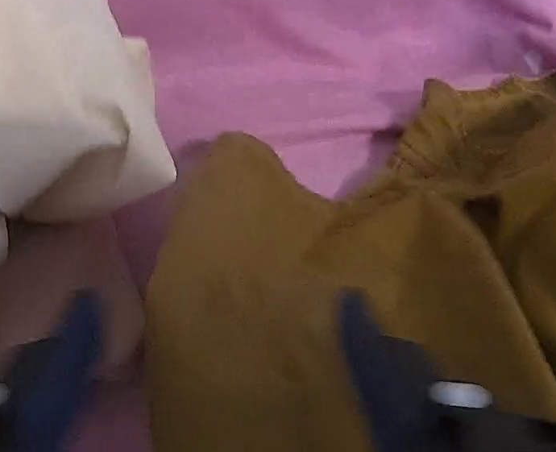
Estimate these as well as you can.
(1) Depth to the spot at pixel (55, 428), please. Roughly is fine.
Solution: approx. 3 inches
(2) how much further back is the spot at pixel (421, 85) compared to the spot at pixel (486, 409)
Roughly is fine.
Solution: approx. 11 inches
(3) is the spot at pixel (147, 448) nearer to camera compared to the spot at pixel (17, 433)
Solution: no
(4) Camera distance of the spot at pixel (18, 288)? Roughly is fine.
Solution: approx. 7 inches
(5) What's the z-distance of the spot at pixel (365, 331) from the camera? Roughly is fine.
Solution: approx. 4 inches
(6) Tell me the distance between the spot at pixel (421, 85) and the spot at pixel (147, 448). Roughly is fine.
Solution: approx. 12 inches
